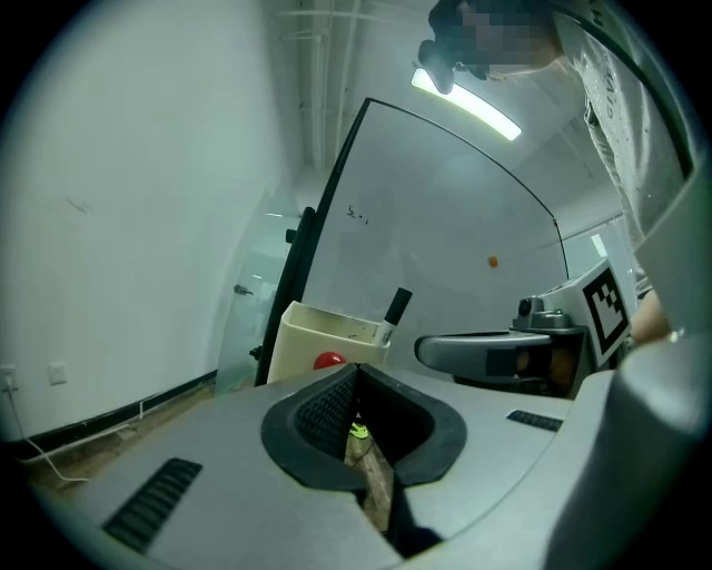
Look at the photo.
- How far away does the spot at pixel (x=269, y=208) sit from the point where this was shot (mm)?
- Depth: 2026mm.
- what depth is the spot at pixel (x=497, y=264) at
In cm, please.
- About 39.2cm from the camera.
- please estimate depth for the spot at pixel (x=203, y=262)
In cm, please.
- I'd estimate 118.4cm.
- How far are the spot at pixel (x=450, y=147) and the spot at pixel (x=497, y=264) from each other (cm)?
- Estimated: 45.2cm.
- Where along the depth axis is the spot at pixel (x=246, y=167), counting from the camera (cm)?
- Approximately 136.4cm.
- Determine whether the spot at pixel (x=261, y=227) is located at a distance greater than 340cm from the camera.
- Nope
